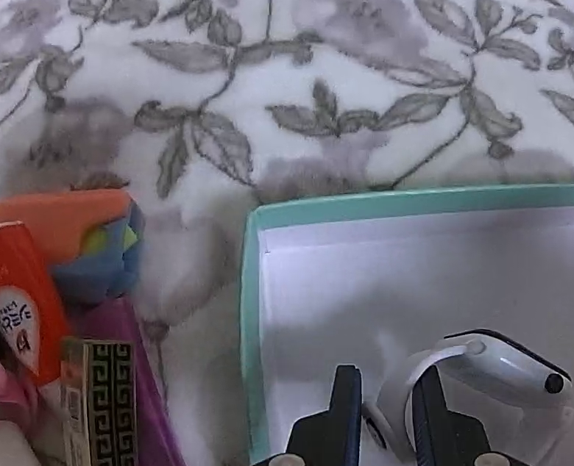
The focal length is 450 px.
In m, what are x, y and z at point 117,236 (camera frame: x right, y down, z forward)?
(-0.059, 0.000, 0.149)

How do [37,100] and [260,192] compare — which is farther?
[37,100]

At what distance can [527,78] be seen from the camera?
200 millimetres

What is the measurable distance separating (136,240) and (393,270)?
9.3cm

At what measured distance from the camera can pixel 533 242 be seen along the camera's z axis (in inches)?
6.27

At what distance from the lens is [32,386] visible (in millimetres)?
130

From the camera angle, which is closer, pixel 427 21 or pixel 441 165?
pixel 441 165

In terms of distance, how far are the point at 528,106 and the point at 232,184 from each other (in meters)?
0.144

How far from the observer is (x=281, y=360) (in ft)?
0.475

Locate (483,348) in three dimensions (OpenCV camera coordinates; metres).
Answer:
(0.051, 0.031, 0.108)

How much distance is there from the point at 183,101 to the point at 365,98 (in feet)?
0.264

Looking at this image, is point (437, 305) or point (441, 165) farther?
point (441, 165)

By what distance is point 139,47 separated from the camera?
0.685 ft

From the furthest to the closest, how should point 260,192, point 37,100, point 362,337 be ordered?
point 37,100
point 260,192
point 362,337

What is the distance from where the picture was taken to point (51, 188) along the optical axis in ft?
0.584

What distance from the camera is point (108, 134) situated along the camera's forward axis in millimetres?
187

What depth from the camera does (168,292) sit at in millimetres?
158

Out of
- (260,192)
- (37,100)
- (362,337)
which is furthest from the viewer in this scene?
(37,100)

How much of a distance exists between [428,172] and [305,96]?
6.3cm

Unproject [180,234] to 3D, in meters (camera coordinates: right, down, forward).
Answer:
(-0.040, 0.000, 0.167)

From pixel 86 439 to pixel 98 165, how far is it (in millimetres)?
112

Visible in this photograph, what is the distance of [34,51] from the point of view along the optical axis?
21.5 cm

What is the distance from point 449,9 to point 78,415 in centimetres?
25.4
